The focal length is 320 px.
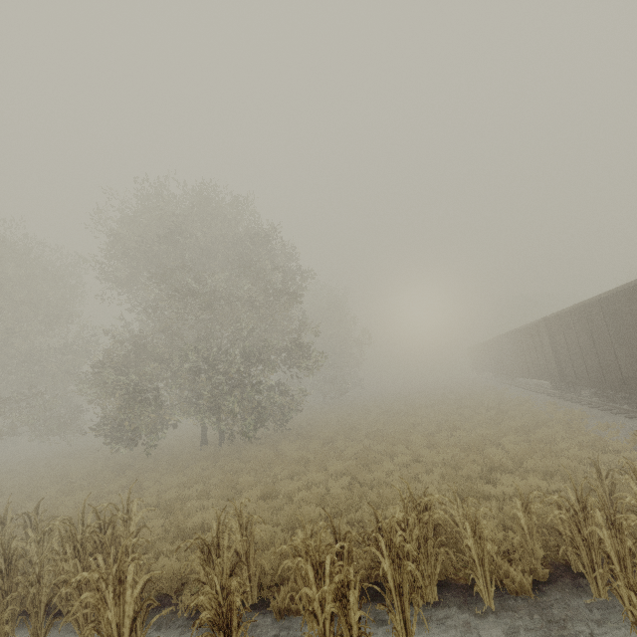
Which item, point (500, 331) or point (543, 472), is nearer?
point (543, 472)

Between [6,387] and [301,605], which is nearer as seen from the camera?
[301,605]

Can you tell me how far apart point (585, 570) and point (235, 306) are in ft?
56.1

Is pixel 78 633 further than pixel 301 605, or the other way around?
pixel 78 633

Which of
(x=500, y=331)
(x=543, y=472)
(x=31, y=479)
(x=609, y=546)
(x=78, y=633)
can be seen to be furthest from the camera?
(x=500, y=331)

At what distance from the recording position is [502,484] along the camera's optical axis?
865cm

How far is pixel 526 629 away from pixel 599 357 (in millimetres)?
12170

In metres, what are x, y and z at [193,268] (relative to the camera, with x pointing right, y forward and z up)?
(-8.03, 20.47, 3.23)

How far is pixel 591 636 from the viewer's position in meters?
4.36

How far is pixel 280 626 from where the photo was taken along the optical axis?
5.26 metres

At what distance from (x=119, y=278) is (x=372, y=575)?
866 inches

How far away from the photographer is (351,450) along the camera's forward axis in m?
14.3

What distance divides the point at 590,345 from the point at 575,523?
11157 mm

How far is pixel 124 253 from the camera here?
1827cm

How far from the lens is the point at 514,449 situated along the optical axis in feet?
36.9

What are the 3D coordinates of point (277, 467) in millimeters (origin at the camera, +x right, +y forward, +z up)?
(-1644, 12680, -5924)

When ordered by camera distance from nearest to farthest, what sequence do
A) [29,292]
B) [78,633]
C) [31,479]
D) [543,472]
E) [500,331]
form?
[78,633]
[543,472]
[31,479]
[29,292]
[500,331]

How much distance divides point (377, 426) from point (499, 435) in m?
6.73

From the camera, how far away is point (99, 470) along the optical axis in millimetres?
17406

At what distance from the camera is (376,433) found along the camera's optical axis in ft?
55.9

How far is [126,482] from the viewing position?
14.7 metres

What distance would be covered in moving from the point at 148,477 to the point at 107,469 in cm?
508
